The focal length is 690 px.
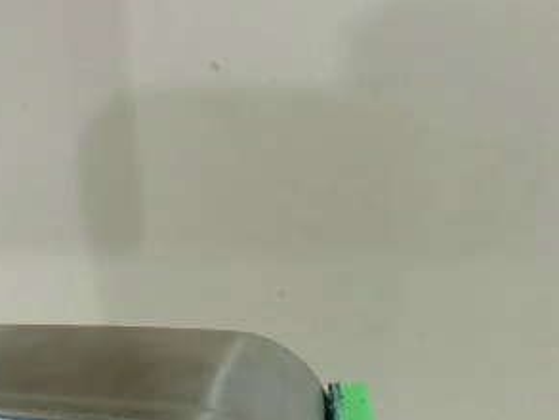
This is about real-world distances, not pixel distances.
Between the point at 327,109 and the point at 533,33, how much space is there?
0.082 metres

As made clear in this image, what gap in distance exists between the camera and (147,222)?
29.0 centimetres

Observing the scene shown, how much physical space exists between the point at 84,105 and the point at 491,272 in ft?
0.588

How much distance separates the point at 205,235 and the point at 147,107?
0.188 feet

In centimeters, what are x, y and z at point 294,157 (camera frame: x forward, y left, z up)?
(26.9, -0.6, 2.0)

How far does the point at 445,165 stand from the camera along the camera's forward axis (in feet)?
0.847

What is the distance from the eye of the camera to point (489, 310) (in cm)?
27.1

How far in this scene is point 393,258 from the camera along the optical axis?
273mm

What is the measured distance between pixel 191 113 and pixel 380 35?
0.260ft

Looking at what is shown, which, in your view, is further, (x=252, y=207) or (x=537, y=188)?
(x=252, y=207)

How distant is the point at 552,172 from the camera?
0.250m

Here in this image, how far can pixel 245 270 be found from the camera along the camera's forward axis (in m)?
0.287

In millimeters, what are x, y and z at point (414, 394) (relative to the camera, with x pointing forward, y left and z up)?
(288, -58, -79)

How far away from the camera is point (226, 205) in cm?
28.0

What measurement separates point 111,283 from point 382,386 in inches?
5.02

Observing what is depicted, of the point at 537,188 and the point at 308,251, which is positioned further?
the point at 308,251

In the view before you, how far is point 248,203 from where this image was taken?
0.279 metres

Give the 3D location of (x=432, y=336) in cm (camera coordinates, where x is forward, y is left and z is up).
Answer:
(27.9, -6.3, -5.2)

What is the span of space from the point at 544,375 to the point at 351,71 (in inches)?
5.89

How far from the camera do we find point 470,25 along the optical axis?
9.51 inches
